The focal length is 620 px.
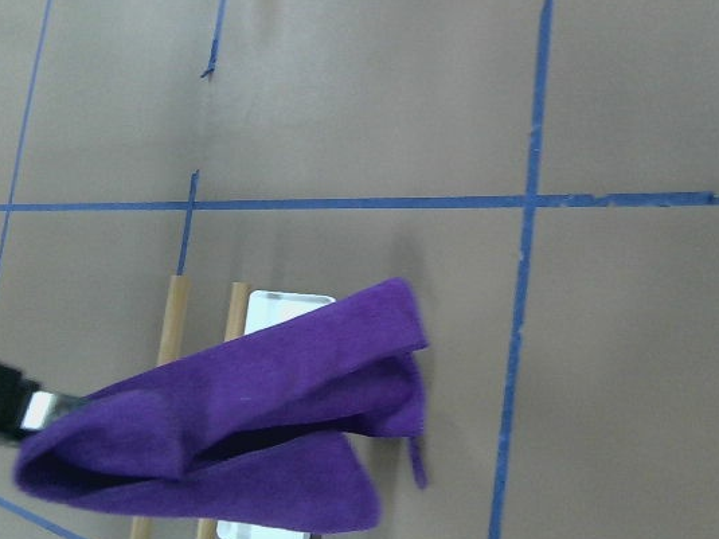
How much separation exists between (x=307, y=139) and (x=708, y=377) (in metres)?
0.421

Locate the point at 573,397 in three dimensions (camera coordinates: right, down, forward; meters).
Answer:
(0.157, 0.094, 0.451)

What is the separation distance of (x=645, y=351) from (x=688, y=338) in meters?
0.029

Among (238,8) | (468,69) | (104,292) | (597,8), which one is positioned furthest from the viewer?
(104,292)

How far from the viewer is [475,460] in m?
0.486

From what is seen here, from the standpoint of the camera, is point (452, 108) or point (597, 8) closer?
point (597, 8)

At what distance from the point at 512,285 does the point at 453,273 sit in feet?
0.175

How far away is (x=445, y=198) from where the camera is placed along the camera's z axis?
535 mm

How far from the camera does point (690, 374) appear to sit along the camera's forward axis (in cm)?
41.0

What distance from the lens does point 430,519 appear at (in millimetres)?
500

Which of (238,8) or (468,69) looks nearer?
(468,69)

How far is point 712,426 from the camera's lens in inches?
15.69

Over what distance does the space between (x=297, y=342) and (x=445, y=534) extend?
216mm

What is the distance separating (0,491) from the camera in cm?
85.0

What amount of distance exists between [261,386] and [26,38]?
89.7cm

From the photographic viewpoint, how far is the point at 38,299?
0.872 metres

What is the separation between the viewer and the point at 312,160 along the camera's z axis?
2.062 feet

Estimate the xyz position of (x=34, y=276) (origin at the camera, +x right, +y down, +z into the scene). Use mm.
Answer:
(-455, 9, 887)

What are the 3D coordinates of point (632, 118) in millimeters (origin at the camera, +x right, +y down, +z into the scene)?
(204, -112, 456)

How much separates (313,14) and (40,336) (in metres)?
0.560

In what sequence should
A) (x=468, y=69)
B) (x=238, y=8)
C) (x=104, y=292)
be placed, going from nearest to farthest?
(x=468, y=69), (x=238, y=8), (x=104, y=292)

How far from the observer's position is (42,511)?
0.791 meters

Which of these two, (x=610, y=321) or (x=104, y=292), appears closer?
(x=610, y=321)
